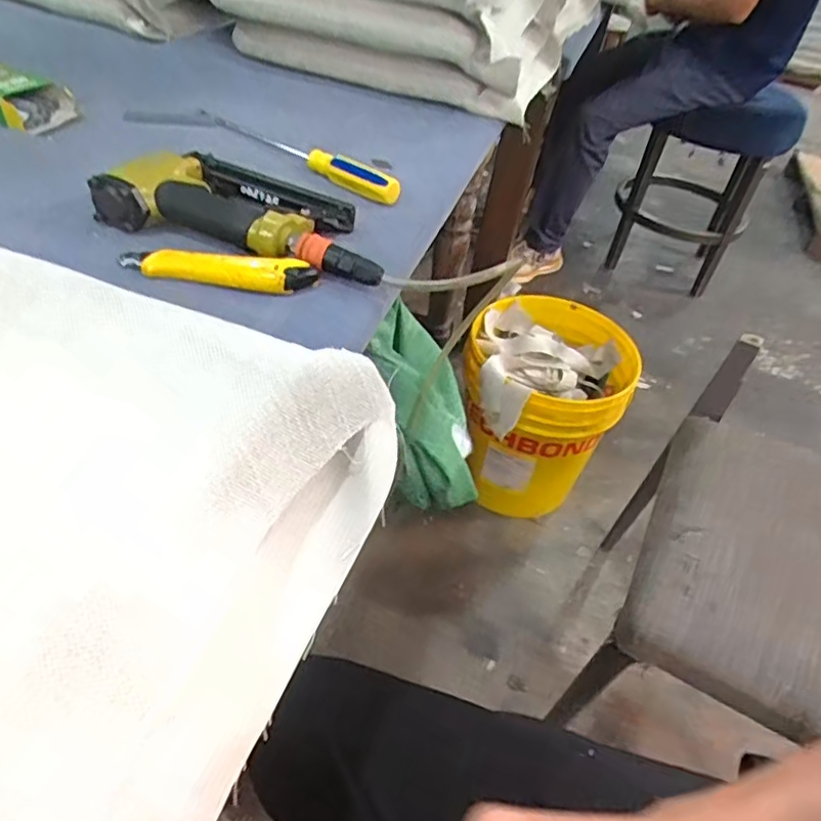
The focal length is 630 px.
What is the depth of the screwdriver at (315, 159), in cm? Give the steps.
Edge pixels: (216, 116), (399, 197)
True size across the view ≈ 22.0 cm
Size in the image = sqrt((399 - 216)^2 + (197 - 116)^2) = 200 px
Distance = focal length * true size / size in the image = 630 * 22.0 / 200 = 69.3 cm
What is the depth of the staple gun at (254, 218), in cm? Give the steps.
Edge pixels: (89, 188), (382, 268)
True size across the view ≈ 27.4 cm
Size in the image = sqrt((382 - 89)^2 + (268 - 188)^2) = 304 px
Distance = focal length * true size / size in the image = 630 * 27.4 / 304 = 56.8 cm
